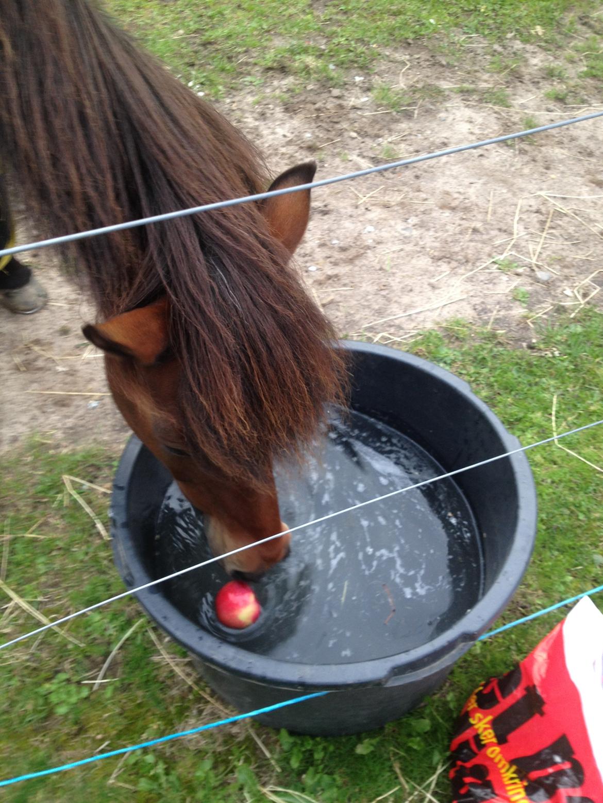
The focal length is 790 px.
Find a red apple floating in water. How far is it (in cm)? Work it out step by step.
Location: (236, 606)
Endpoints: (231, 580), (244, 627)
Span in pixels = √((244 - 231)² + (627 - 580)²) = 49 px
Real span ≈ 7.7 cm
Distance = focal length · real span / span in pixels = 790 · 7.7 / 49 = 124.1 cm
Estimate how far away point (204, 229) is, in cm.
100.9
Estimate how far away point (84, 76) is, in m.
1.090
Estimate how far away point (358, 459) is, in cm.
151.1
